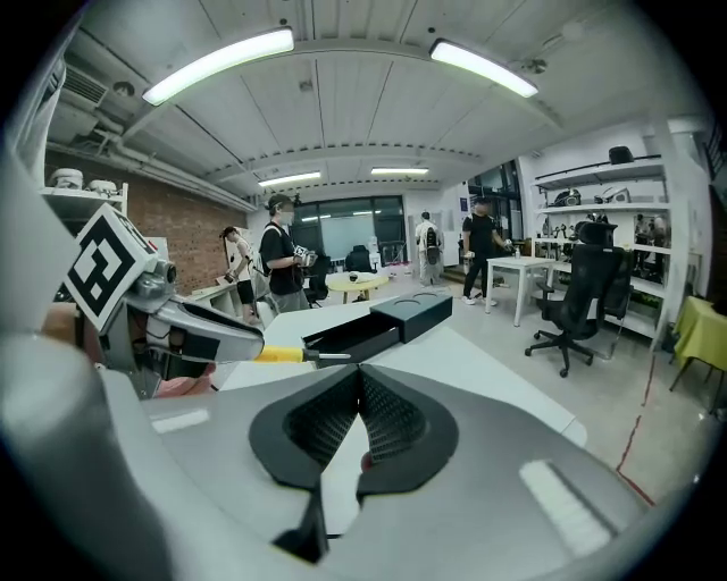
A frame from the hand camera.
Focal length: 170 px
### Say which is more distant from the camera: point x=493, y=300 or the drawer @ x=345, y=333. Use a full sentence.
In terms of distance to the camera, between point x=493, y=300 and the drawer @ x=345, y=333 the larger belongs to point x=493, y=300.

### Say which is more distant from the camera: point x=224, y=304 or point x=398, y=355. Use a full sentence.
In terms of distance to the camera, between point x=224, y=304 and point x=398, y=355 the larger belongs to point x=224, y=304.

### Say which is more distant from the camera: point x=232, y=186 or point x=276, y=247. Use a full sentence.
In terms of distance to the camera, between point x=232, y=186 and point x=276, y=247 the larger belongs to point x=232, y=186.

### how far is the drawer @ x=345, y=333 from point x=224, y=304 in real life
Use a full sentence.
distance from point x=224, y=304 to the drawer @ x=345, y=333 is roughly 10.3 feet

### how about point x=391, y=268, is it farther than 6 feet from the camera
Write 1 for yes and 0 for no.
1

### Depth to point x=250, y=187, please. Use a full sentence.
The distance from the camera to point x=250, y=187 is 11.3 feet.

### Point x=276, y=247 is how far from point x=250, y=187? Use a full sentence.
The distance from point x=250, y=187 to point x=276, y=247 is 12.1 feet.

